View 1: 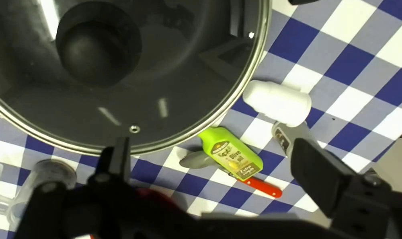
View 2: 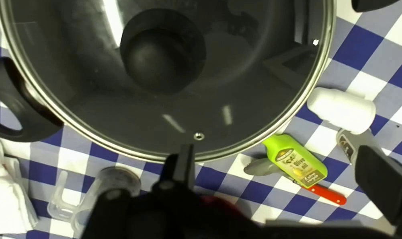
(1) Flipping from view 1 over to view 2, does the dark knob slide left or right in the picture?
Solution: right
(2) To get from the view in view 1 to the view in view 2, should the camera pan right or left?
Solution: left
